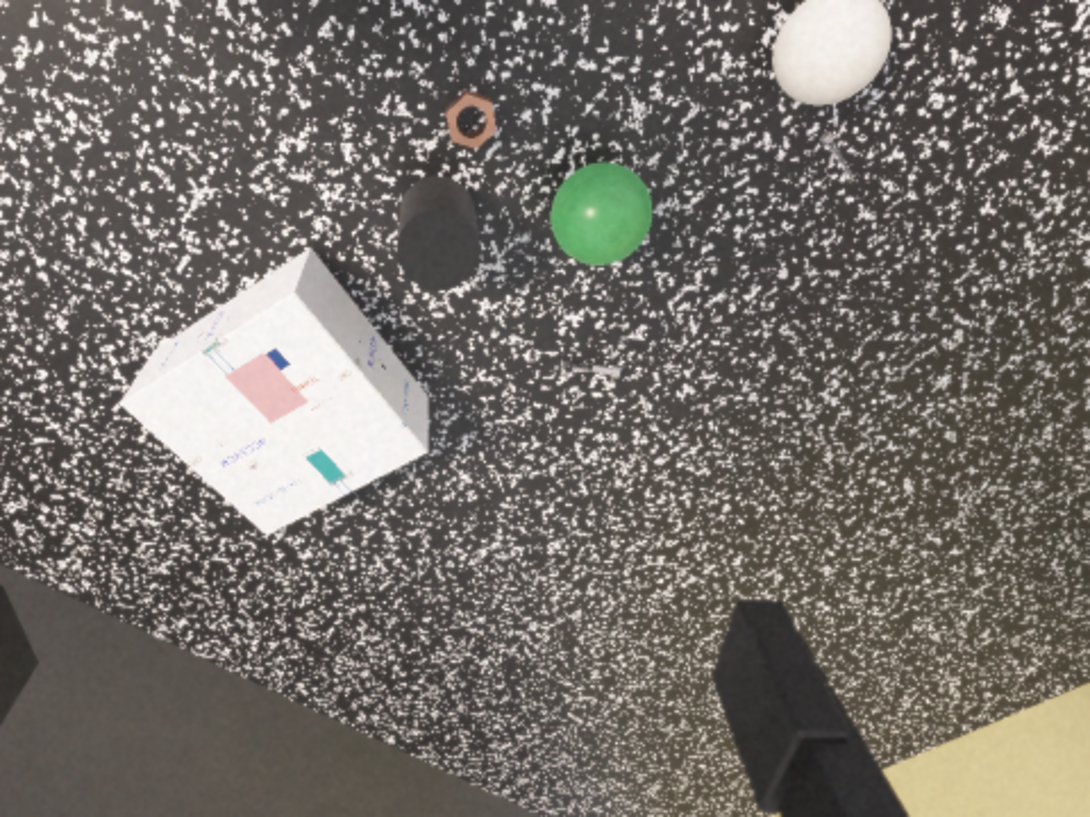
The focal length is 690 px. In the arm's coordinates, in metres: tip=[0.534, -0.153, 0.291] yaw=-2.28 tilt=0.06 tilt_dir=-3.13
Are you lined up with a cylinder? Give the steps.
Cylinder: at (437, 234)
Spot straight below the gripper: (410, 160)
Error right in the image ≈ 0.012 m
Error up in the image ≈ -0.016 m
Image right, in the arm's axes = (cos(yaw), sin(yaw)) = (cos(-2.28), sin(-2.28)) = (-0.651, -0.759)
Image up, in the arm's axes = (-sin(yaw), cos(yaw)) = (0.759, -0.651)
Move = error right × image right + error up × image up = 0.012 × (-0.651, -0.759) + (-0.016) × (0.759, -0.651) = (-0.020, 0.001) m
Target = tip + move = (0.534, -0.153) + (-0.020, 0.001) = (0.514, -0.152) m
Distance to move = √((-0.020)² + 0.001²) = 0.02002 m
Lined up (within 0.02 m)? 0.02002 ≥ 0.02, so no
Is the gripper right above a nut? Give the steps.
Nut: at (482, 130)
Spot straight below the gripper: (410, 160)
Error right in the image ≈ 0.031 m
Error up in the image ≈ 0.015 m
Image right, in the arm's axes = (cos(yaw), sin(yaw)) = (cos(-2.28), sin(-2.28)) = (-0.651, -0.759)
Image up, in the arm's axes = (-sin(yaw), cos(yaw)) = (0.759, -0.651)
Move = error right × image right + error up × image up = 0.031 × (-0.651, -0.759) + 0.015 × (0.759, -0.651) = (-0.009, -0.033) m
Target = tip + move = (0.534, -0.153) + (-0.009, -0.033) = (0.525, -0.186) m
Distance to move = √((-0.009)² + (-0.033)²) = 0.034 m
Lined up (within 0.02 m)? 0.034 ≥ 0.02, so no
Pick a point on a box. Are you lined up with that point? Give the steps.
Box: at (282, 398)
Spot straight below the gripper: (410, 160)
Error right in the image ≈ -0.058 m
Error up in the image ≈ -0.092 m
Image right, in the arm's axes = (cos(yaw), sin(yaw)) = (cos(-2.28), sin(-2.28)) = (-0.651, -0.759)
Image up, in the arm's axes = (-sin(yaw), cos(yaw)) = (0.759, -0.651)
Move = error right × image right + error up × image up = -0.058 × (-0.651, -0.759) + (-0.092) × (0.759, -0.651) = (-0.032, 0.104) m
Target = tip + move = (0.534, -0.153) + (-0.032, 0.104) = (0.502, -0.049) m
Distance to move = √((-0.032)² + 0.104²) = 0.109 m
Lined up (within 0.02 m)? 0.109 ≥ 0.02, so no
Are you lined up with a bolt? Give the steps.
Bolt: at (593, 368)
Spot straight below the gripper: (410, 160)
Error right in the image ≈ 0.096 m
Error up in the image ≈ -0.104 m
Image right, in the arm's axes = (cos(yaw), sin(yaw)) = (cos(-2.28), sin(-2.28)) = (-0.651, -0.759)
Image up, in the arm's axes = (-sin(yaw), cos(yaw)) = (0.759, -0.651)
Move = error right × image right + error up × image up = 0.096 × (-0.651, -0.759) + (-0.104) × (0.759, -0.651) = (-0.141, -0.005) m
Target = tip + move = (0.534, -0.153) + (-0.141, -0.005) = (0.393, -0.158) m
Distance to move = √((-0.141)² + (-0.005)²) = 0.141 m
Lined up (within 0.02 m)? 0.141 ≥ 0.02, so no
